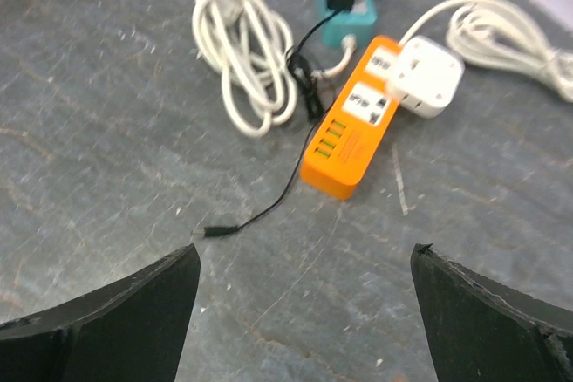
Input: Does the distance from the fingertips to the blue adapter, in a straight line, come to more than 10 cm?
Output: Yes
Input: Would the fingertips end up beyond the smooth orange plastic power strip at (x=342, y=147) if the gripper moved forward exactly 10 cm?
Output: No
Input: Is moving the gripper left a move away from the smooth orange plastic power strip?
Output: Yes
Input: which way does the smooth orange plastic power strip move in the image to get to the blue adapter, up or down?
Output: up
